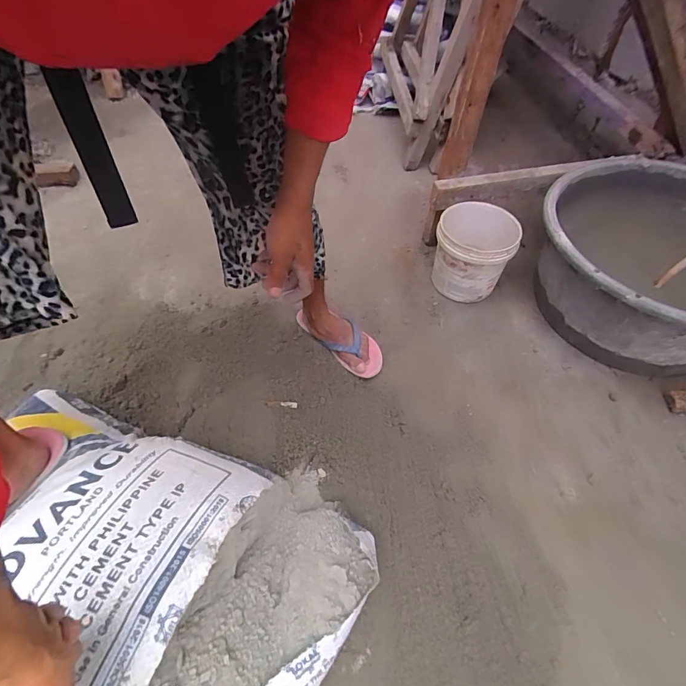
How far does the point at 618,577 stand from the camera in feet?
2.321

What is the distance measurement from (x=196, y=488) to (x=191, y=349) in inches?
16.84

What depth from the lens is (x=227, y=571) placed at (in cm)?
48.2

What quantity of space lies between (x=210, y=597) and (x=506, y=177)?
117.2 cm

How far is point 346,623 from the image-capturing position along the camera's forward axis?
464mm

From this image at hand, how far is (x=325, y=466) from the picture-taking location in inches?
25.29

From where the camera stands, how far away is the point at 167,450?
52.1 cm

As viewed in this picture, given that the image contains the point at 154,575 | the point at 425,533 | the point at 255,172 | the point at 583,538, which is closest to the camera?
the point at 154,575

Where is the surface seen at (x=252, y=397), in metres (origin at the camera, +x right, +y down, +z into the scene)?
(-0.167, 0.101, 0.741)

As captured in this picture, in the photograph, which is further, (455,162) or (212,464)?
(455,162)

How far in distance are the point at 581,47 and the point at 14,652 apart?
7.797 feet

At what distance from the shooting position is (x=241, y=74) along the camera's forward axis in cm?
47.1

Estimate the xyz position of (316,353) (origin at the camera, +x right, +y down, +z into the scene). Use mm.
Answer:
(-62, 25, 927)

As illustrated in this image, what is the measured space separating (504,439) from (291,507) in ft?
1.661

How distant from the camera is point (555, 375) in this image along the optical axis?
0.941 meters

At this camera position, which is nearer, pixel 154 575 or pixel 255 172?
pixel 154 575

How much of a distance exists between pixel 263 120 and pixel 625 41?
1780 mm

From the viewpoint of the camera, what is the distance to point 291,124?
40.8 centimetres

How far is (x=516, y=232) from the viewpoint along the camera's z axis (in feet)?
3.404

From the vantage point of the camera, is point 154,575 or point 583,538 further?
point 583,538

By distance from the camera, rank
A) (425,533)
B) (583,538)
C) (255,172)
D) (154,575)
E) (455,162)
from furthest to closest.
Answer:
(455,162), (583,538), (425,533), (255,172), (154,575)

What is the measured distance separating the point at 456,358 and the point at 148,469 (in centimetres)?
73.6

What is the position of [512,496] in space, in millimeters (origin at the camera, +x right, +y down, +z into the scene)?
(330, 298, 777)
